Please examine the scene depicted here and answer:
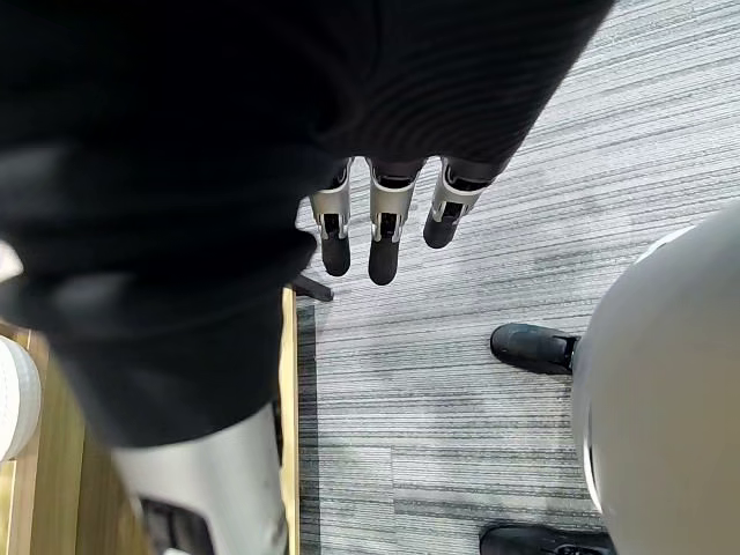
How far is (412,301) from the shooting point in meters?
0.62

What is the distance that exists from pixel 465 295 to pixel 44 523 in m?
0.56

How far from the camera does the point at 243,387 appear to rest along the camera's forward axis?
0.06 metres

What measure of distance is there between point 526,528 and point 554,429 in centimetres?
14.4

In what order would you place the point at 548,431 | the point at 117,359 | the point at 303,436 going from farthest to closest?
the point at 303,436
the point at 548,431
the point at 117,359

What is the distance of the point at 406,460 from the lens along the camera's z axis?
575mm

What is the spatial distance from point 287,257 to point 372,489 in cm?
63.4

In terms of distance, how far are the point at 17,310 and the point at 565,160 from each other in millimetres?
668

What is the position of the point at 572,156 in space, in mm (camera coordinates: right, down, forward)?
(338, -212, 554)

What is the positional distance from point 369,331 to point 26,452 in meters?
0.47

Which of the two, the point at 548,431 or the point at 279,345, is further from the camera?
the point at 548,431

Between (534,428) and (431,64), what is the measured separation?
22.40 inches

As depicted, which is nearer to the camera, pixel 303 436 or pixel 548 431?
pixel 548 431

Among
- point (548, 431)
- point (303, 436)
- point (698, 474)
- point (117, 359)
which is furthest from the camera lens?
point (303, 436)

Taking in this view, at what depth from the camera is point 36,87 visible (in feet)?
0.10

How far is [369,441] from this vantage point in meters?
0.61

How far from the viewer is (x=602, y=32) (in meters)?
0.57

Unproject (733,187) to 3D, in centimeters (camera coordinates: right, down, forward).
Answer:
(50.8, -13.9, 46.3)

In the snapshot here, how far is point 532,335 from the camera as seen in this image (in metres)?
0.51

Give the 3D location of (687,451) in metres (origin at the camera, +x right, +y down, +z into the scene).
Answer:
(0.132, 0.065, 0.138)

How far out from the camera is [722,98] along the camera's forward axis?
0.49 meters

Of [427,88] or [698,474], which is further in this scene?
[698,474]

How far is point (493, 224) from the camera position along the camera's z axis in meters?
0.58
